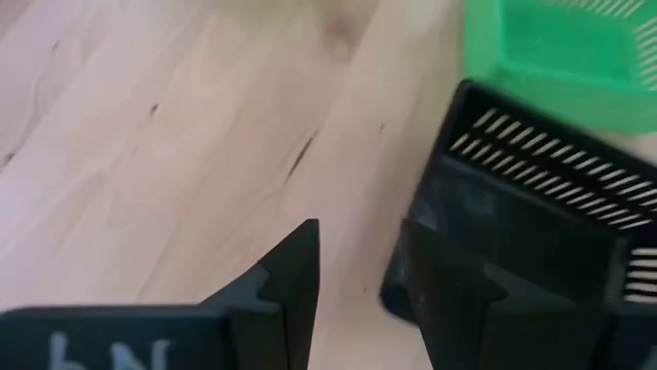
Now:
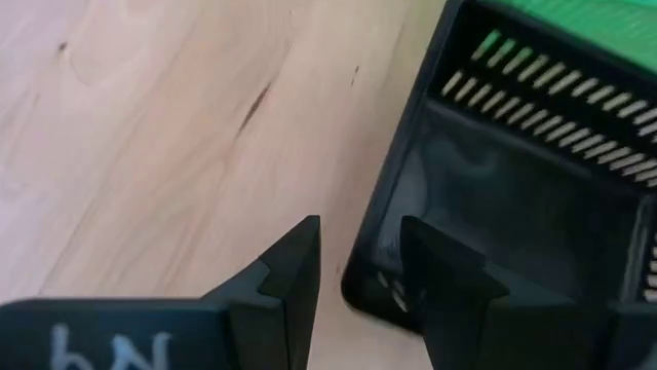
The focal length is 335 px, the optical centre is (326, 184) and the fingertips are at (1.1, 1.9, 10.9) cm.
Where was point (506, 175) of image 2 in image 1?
[504, 214]
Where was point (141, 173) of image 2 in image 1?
[211, 208]
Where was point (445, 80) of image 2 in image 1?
[454, 140]
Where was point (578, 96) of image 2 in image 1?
[557, 156]
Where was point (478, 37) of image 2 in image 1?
[481, 112]
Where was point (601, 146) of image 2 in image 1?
[579, 195]
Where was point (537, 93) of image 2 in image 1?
[525, 152]
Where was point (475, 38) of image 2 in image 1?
[478, 112]
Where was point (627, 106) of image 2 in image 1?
[596, 166]
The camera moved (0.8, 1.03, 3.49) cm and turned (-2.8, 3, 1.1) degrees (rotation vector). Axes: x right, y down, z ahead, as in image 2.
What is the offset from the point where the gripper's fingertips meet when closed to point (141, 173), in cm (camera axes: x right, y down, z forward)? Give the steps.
Same point in image 1: (211, 208)
Lens distortion: small
Without the rotation = (211, 208) rotated by (2.8, -3, -1.1) degrees = (192, 194)
Shift in x = 192 - 141 = 51 px
Pixels from centre = 192 - 326 = -134 px
Depth = (focal length * move right - pixels from centre * move ahead) / shift = (335 * 0.8 - (-134) * 3.49) / 51 = (268 - (-467.66)) / 51 = 735.66 / 51 = 14.4 cm
Right of the camera = (x - centre x) * depth / focal length = (141 - 326) * 14.4 / 335 = -8.0 cm
Down from the camera = (y - centre y) * depth / focal length = (173 - 184) * 14.4 / 335 = -0.5 cm
From the fingertips = (right, down, depth) - fingertips = (-8.0, -0.5, 14.4) - (1.1, 1.9, 10.9) = (-9.1, -2.4, 3.5) cm
Between the fingers? no
